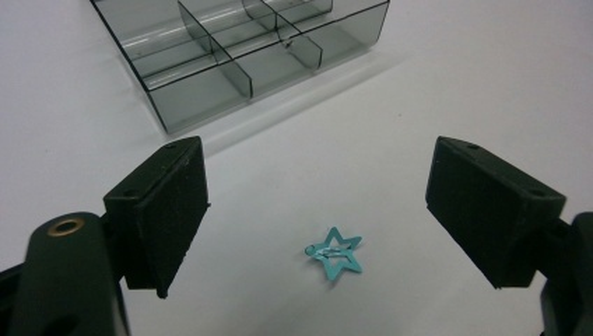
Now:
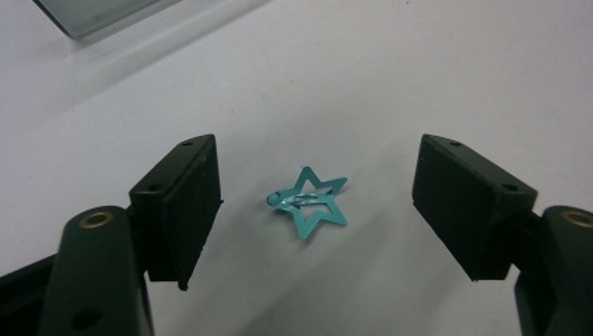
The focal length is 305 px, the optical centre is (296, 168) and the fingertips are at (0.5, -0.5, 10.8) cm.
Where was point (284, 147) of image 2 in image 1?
[316, 214]
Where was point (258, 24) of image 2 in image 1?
[294, 127]
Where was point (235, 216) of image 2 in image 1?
[280, 262]
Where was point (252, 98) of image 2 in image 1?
[291, 178]
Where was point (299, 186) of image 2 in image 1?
[328, 242]
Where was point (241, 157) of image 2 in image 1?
[283, 219]
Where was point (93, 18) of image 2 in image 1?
[181, 121]
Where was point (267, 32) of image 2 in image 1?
[301, 133]
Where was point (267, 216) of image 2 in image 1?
[304, 263]
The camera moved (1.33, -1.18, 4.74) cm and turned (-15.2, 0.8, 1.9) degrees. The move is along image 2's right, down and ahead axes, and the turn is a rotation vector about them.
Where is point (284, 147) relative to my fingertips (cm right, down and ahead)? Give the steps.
Match in image 1: (316, 214)
Lens distortion: small
With the camera's turn undone = (316, 214) rotated by (15.2, -0.8, -1.9) degrees = (312, 132)
Disparity in x = 312 - 284 = 28 px
Pixels from centre = 312 - 296 = 16 px
Depth = (focal length × move right - pixels from centre × move ahead) / disparity = (305 × 1.33 - 16 × 4.74) / 28 = (405.65 - 75.84) / 28 = 329.81 / 28 = 11.8 cm
Right of the camera = (x - centre x) × depth / focal length = (284 - 296) × 11.8 / 305 = -0.5 cm
Down from the camera = (y - centre y) × depth / focal length = (147 - 168) × 11.8 / 305 = -0.8 cm
From the fingertips = (right, down, depth) - fingertips = (-0.5, -0.8, 11.8) - (0.5, -0.5, 10.8) = (-1.0, -0.3, 1.0) cm
Is that point where the fingertips would close? maybe
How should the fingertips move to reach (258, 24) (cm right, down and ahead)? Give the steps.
Match in image 1: (294, 127)
Lens distortion: small
With the camera's turn undone = (294, 127) rotated by (15.2, -0.8, -1.9) degrees = (287, 40)
Disparity in x = 287 - 258 = 29 px
Pixels from centre = 287 - 296 = -9 px
Depth = (focal length × move right - pixels from centre × move ahead) / disparity = (305 × 1.33 - (-9) × 4.74) / 29 = (405.65 - (-42.66)) / 29 = 448.31 / 29 = 15.5 cm
Right of the camera = (x - centre x) × depth / focal length = (258 - 296) × 15.5 / 305 = -1.9 cm
Down from the camera = (y - centre y) × depth / focal length = (24 - 168) × 15.5 / 305 = -7.3 cm
From the fingertips = (right, down, depth) - fingertips = (-1.9, -7.3, 15.5) - (0.5, -0.5, 10.8) = (-2.4, -6.8, 4.7) cm
Is that point where the fingertips would close? no
